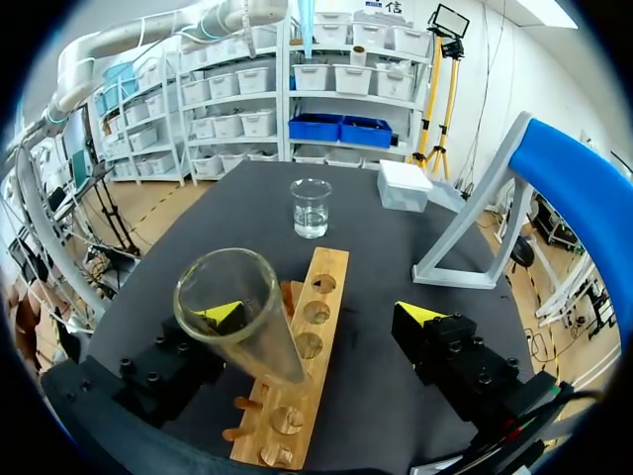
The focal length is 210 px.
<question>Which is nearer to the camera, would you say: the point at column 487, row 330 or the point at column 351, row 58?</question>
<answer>the point at column 487, row 330</answer>
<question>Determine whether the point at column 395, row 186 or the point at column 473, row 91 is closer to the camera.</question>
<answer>the point at column 395, row 186</answer>
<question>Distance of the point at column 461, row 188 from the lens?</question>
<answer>about 211.8 centimetres</answer>
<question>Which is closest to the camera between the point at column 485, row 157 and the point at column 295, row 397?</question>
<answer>the point at column 295, row 397</answer>
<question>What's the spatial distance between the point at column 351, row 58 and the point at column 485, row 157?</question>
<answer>about 193.2 centimetres</answer>
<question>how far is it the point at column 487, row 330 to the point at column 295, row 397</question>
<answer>about 28.1 centimetres</answer>
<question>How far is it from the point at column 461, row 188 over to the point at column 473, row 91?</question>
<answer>about 121.0 centimetres</answer>
